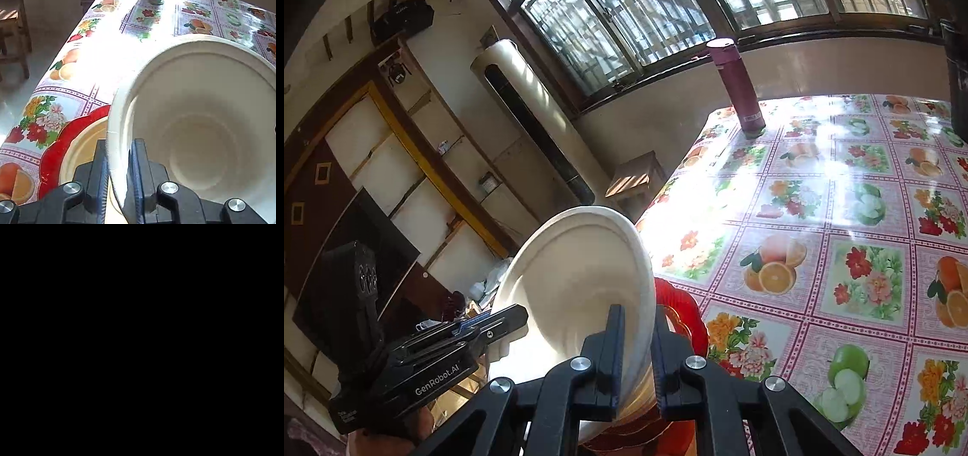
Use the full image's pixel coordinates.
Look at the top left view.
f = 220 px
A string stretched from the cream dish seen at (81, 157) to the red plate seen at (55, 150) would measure fifty millimetres.
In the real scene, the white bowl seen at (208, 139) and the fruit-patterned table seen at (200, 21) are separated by four hundred seventy-eight millimetres, point to point.
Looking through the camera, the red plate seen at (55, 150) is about two hundred twenty-seven millimetres away.
